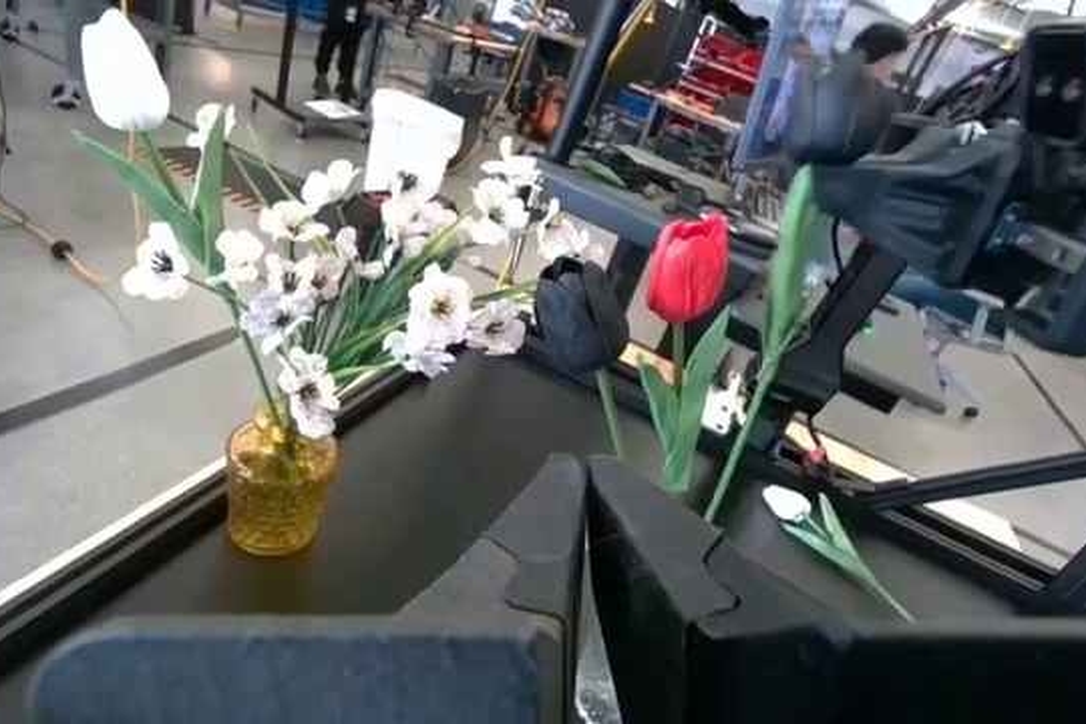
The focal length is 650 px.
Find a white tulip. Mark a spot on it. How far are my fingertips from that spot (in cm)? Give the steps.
Where the fingertips would meet: at (587, 482), depth ≈ 11.0 cm
White tulip: at (125, 83), depth ≈ 28.8 cm
Forward = object depth − fingertip depth = 28.8 − 11.0 = 17.8 cm
Right of the fingertips ≈ -19.0 cm
Down from the fingertips ≈ -14.6 cm
Distance = √(forward² + right² + down²) = √(17.8² + (-19.0)² + (-14.6)²) = 29.8 cm
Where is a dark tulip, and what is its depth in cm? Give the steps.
Pixel: (582, 320)
Edge pixels: (556, 262), (602, 367)
Apparent size = √((602 − 556)² + (367 − 262)²) = 115 px
True size ≈ 4.6 cm
Depth = focal length × true size ÷ apparent size = 650 × 4.6 ÷ 115 = 26.0 cm
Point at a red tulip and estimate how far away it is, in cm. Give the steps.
Pixel: (688, 264)
Edge pixels: (686, 222), (686, 320)
Apparent size = 320 − 222 = 98 px
True size ≈ 4.2 cm
Depth = focal length × true size ÷ apparent size = 650 × 4.2 ÷ 98 = 27.9 cm
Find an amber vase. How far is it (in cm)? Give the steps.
Pixel: (282, 463)
Edge pixels: (228, 471), (324, 500)
Apparent size = √((324 − 228)² + (500 − 471)²) = 100 px
True size ≈ 6.5 cm
Depth = focal length × true size ÷ apparent size = 650 × 6.5 ÷ 100 = 42.2 cm
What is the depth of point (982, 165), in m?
0.257
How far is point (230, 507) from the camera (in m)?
0.446
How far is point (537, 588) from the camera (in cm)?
6.2
